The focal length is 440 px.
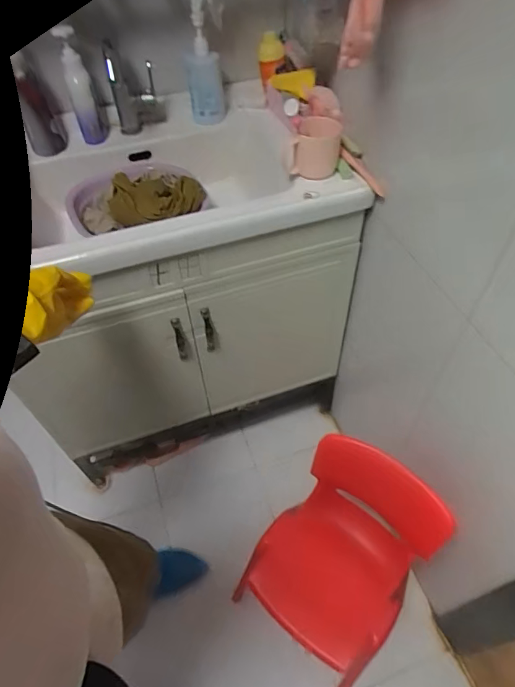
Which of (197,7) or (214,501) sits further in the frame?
(214,501)

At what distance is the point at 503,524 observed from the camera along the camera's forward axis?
49.15 inches

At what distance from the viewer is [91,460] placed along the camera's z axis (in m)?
1.314

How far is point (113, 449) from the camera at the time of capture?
1.310 metres

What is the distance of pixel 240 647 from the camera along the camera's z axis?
3.735ft

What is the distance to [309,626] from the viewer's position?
2.999 feet

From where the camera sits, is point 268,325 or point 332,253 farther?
point 268,325

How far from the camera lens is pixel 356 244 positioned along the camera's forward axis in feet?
3.221

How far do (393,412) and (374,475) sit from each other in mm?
559

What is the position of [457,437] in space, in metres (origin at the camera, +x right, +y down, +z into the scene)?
(0.591, 0.277, 1.310)

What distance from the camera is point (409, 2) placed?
0.793m

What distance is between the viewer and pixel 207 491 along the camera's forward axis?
4.936 feet

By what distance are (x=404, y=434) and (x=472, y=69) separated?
0.985m

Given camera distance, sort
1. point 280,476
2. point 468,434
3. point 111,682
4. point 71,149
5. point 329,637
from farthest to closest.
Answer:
point 280,476, point 468,434, point 71,149, point 329,637, point 111,682

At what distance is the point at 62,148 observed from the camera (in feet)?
3.464

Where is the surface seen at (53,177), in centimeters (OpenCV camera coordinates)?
(-48.4, -39.5, 105.4)

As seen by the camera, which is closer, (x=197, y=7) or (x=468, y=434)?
(x=197, y=7)

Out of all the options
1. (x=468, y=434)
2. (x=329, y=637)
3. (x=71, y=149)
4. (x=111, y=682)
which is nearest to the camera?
(x=111, y=682)

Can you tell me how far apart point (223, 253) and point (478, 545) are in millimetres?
1122

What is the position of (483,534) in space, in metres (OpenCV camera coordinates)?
(0.654, 0.552, 1.282)

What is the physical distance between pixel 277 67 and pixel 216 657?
1.520 metres

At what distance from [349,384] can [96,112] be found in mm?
1055

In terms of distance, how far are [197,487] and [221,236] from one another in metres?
0.980
